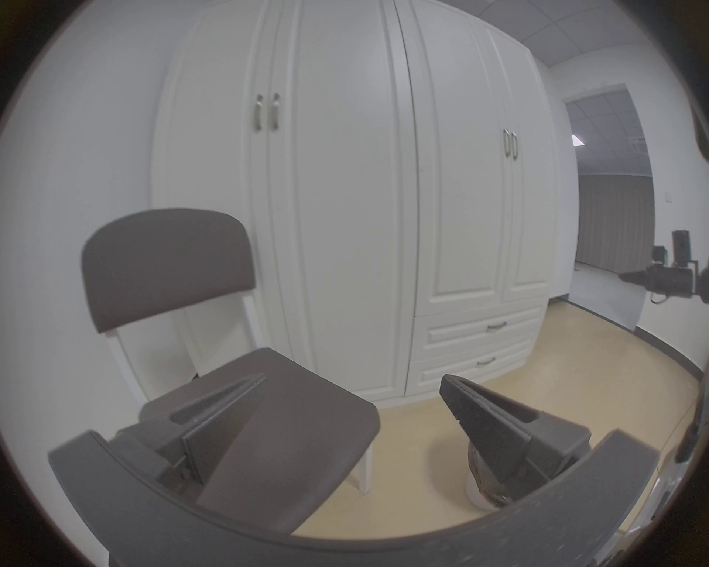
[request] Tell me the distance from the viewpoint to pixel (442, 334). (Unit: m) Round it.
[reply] 0.64 metres
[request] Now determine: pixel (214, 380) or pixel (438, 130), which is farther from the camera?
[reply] pixel (438, 130)
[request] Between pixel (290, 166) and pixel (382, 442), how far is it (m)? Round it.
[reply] 0.94 metres
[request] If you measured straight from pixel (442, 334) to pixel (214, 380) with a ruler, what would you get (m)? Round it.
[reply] 0.69 metres
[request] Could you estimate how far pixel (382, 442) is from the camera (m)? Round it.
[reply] 0.58 metres
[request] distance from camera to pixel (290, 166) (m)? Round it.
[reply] 0.42 metres
